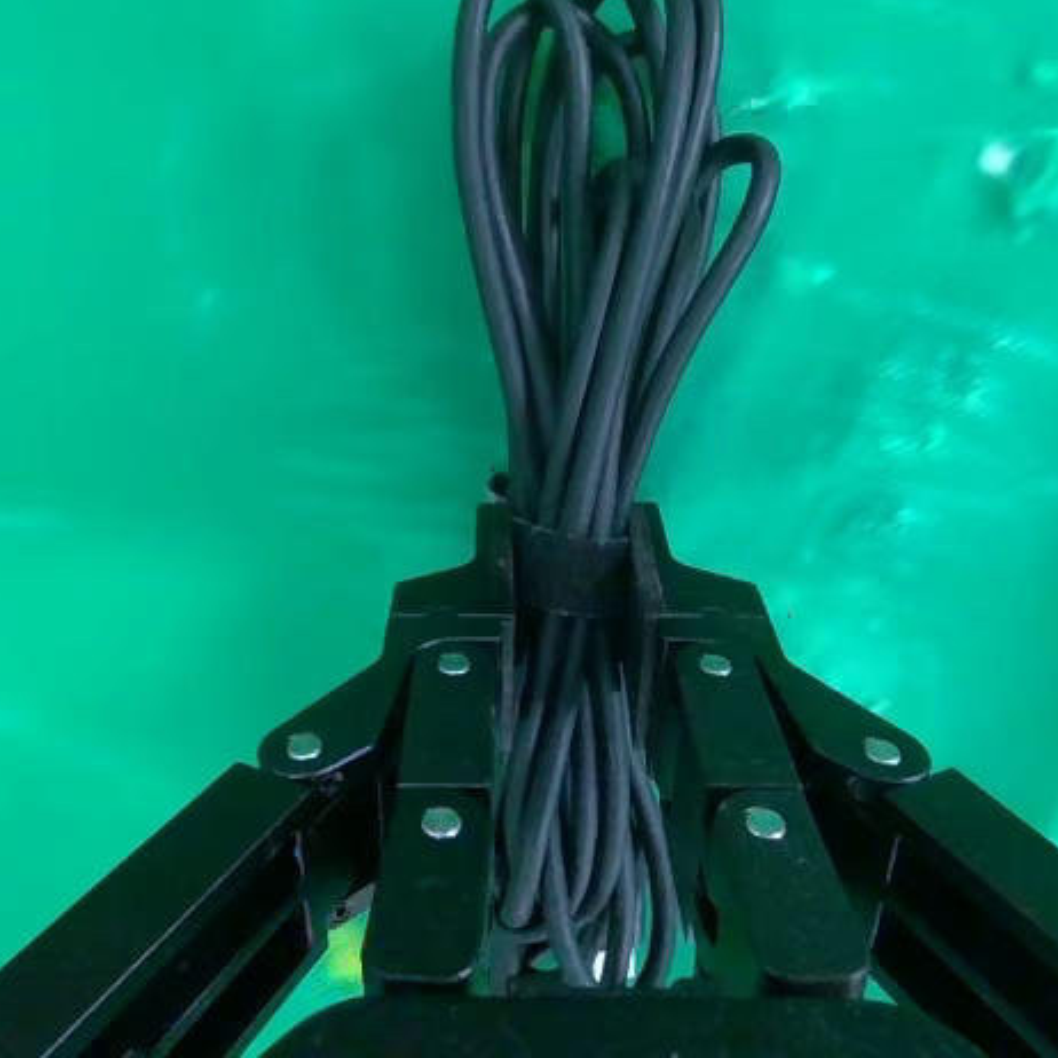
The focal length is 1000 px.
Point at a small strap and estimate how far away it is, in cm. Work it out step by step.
Location: (571, 566)
Opposite edges: (562, 611), (575, 537)
Apparent size = √((575 − 562)² + (611 − 537)²) = 75 px
Actual size ≈ 1.2 cm
Depth = focal length × actual size ÷ apparent size = 1000 × 1.2 ÷ 75 = 16.0 cm
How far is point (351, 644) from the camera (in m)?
0.182
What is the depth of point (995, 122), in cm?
16.0
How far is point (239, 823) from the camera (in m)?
0.095
